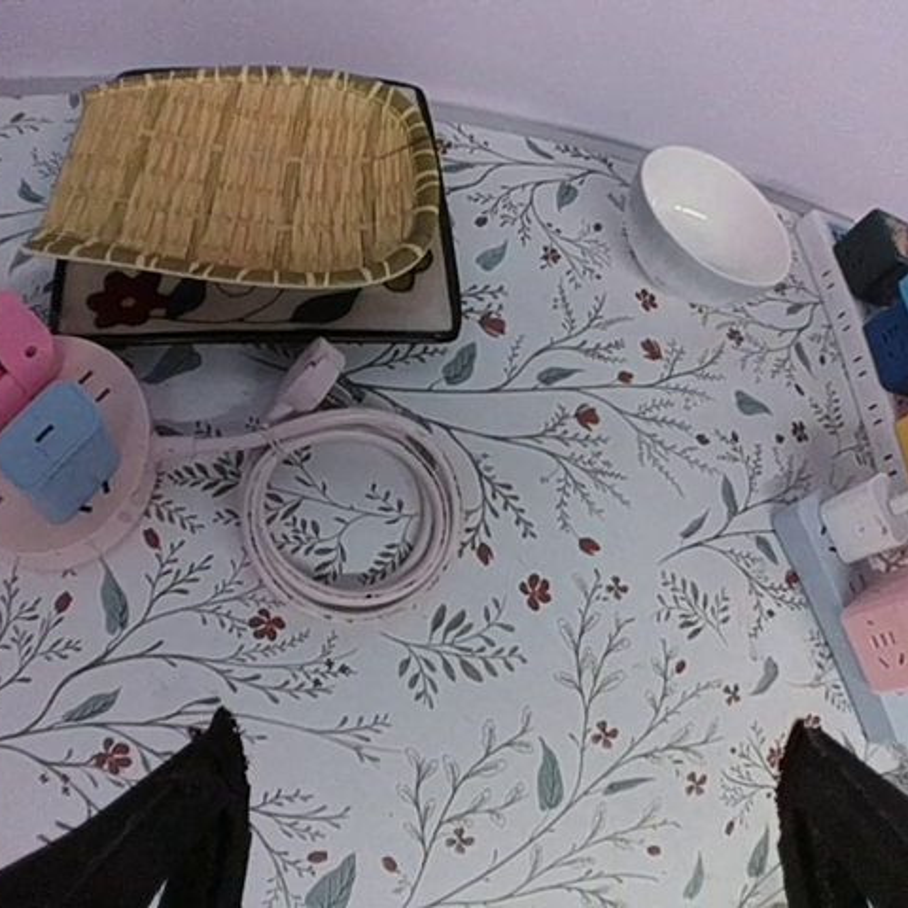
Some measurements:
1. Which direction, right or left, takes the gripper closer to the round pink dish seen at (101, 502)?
Left
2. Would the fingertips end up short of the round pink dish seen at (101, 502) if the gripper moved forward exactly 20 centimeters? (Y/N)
N
